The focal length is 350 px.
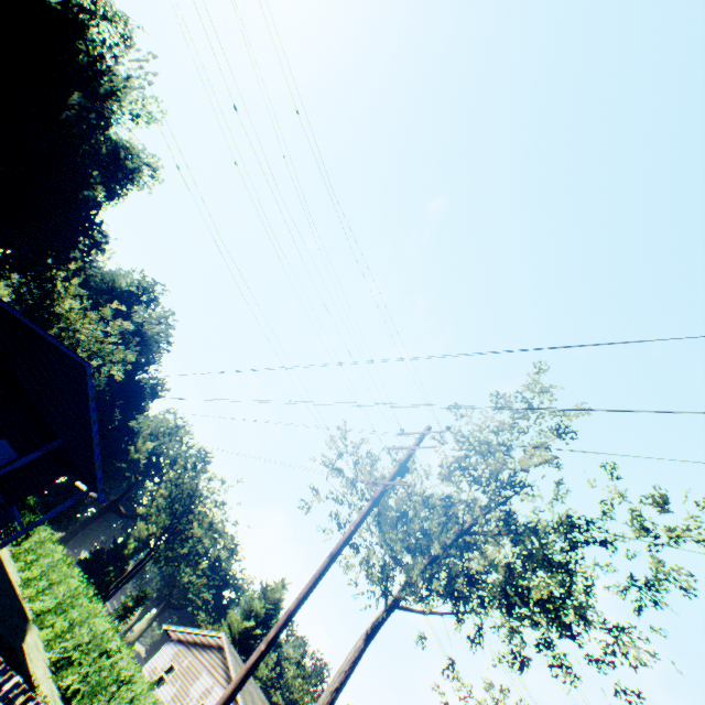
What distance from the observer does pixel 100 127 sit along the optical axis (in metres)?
53.4

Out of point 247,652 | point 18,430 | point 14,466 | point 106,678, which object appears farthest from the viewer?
point 247,652

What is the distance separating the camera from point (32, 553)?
2564 centimetres

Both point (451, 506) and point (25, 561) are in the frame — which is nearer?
point (451, 506)

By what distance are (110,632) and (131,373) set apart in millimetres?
57988

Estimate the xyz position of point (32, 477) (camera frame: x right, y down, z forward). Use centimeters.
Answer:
(-1624, 635, 1789)

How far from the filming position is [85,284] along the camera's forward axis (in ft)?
221

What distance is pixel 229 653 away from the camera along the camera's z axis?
25.0 meters

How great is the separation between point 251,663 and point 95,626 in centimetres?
1595

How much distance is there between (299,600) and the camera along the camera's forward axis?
7.85 metres

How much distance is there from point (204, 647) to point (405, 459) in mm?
27760

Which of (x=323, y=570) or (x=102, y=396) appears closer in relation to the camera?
(x=323, y=570)

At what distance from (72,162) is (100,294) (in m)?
36.0

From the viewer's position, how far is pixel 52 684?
555 inches

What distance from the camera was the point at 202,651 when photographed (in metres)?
26.6

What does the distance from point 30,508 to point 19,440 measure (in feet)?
75.7

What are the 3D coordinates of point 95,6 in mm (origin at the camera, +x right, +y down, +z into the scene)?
(-30738, -41401, 42125)

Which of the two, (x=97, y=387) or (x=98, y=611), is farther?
(x=97, y=387)

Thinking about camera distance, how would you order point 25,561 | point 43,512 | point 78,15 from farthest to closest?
point 43,512 → point 78,15 → point 25,561

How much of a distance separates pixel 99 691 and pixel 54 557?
13.4m

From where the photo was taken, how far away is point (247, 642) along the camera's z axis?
59.9 meters

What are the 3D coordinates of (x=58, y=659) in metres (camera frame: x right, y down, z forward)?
(-12.99, 13.57, 15.59)

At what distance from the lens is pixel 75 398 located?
50.7 feet
